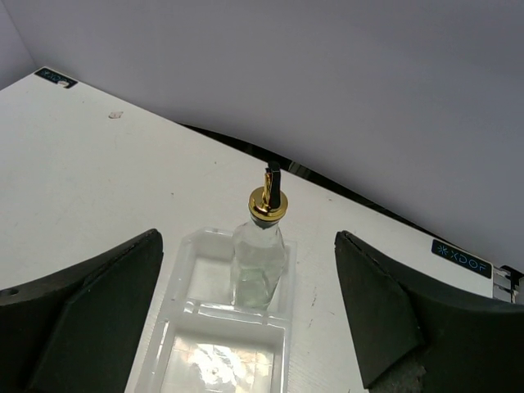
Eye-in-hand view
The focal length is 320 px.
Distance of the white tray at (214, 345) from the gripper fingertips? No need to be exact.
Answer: 36 cm
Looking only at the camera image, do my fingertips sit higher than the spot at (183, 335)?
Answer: yes
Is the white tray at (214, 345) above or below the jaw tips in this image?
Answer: below
